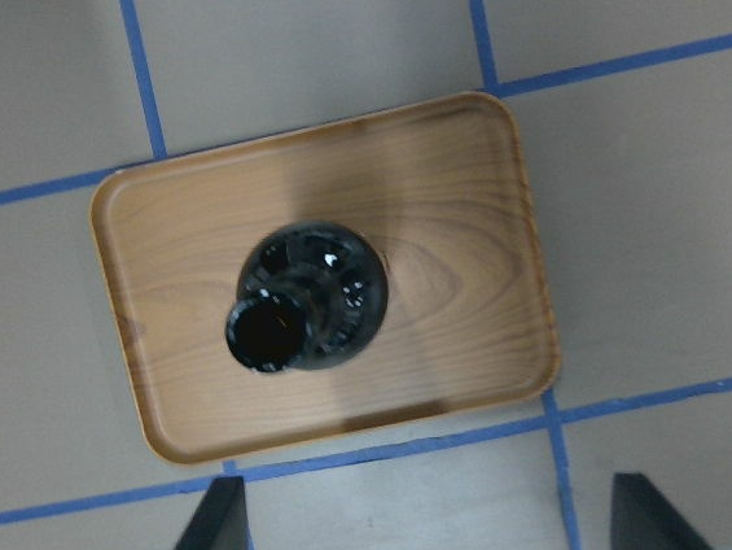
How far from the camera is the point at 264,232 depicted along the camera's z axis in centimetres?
45.1

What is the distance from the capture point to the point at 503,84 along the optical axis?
432 mm

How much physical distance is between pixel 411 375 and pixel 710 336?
8.81 inches

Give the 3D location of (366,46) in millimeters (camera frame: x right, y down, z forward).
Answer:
(0, -168, 439)

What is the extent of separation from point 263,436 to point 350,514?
9.1cm

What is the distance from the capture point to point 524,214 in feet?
1.434

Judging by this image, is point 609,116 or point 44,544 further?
point 44,544

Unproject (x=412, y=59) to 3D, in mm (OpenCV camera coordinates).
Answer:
(34, -158, 437)

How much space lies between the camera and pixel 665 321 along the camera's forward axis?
0.439 m

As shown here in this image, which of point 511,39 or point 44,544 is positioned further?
point 44,544

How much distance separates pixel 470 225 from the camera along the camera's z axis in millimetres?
439

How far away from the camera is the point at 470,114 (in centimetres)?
43.2

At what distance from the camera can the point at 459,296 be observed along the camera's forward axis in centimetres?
44.4

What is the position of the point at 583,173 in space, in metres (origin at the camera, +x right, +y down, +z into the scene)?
(0.159, -0.074, 0.434)

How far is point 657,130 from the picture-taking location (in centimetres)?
42.9

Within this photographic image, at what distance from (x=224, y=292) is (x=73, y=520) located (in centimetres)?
22.4

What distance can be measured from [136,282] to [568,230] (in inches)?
12.88

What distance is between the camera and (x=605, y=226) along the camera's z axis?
17.19 inches

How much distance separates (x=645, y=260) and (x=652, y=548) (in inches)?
13.88

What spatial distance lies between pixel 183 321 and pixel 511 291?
0.249m

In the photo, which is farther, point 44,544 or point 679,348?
point 44,544
